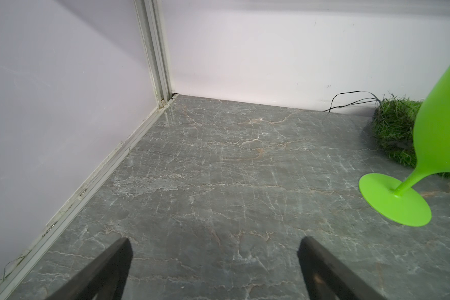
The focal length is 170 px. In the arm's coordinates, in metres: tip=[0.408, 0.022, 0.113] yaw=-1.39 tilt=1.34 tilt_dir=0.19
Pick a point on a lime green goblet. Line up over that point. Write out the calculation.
Lime green goblet: pixel (391, 195)
Spot straight below the gripper: (211, 295)
Gap right in the picture: about 0.237 m
Gap up in the picture: about 0.098 m
Picture right, in the arm's axes = (cos(yaw), sin(yaw)) = (cos(-1.39), sin(-1.39)) = (0.180, -0.984)
Picture up, in the arm's axes = (-sin(yaw), cos(yaw)) = (0.984, 0.180)
Move = gap right * picture right + gap up * picture up = 0.237 * (0.180, -0.984) + 0.098 * (0.984, 0.180) = (0.139, -0.216) m
Goal = tip + move = (0.408, 0.022) + (0.139, -0.216) = (0.547, -0.194) m
Distance to move = sqrt(0.139^2 + (-0.216)^2) = 0.257 m
Lined up already (within 0.02 m)? 0.257 >= 0.02, so no
